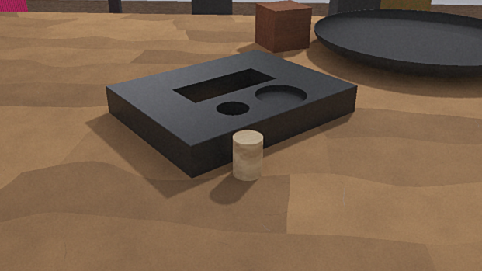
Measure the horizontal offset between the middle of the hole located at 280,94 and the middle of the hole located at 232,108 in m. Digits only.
0.053
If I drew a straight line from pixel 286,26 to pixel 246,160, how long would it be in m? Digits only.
0.321
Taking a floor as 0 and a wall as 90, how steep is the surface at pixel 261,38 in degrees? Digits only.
90
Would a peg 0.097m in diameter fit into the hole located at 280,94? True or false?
false
